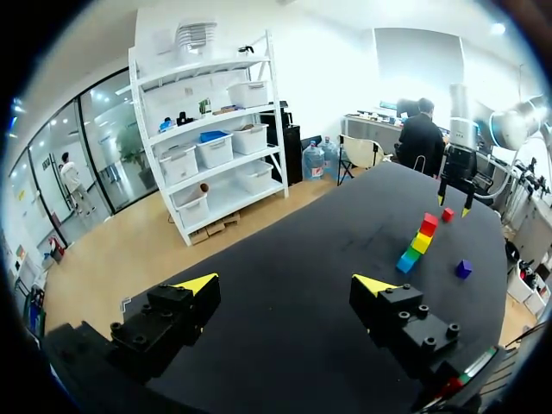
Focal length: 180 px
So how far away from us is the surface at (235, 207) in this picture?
Its depth is about 157.2 centimetres.
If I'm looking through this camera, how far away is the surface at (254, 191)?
About 167.6 centimetres from the camera.
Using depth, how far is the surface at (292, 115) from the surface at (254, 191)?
Around 115.4 centimetres.
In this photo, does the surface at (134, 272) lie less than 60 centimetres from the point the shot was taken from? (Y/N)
N
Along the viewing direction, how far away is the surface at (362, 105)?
The camera is 264.8 centimetres from the surface at (362, 105).
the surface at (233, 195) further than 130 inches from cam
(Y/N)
N
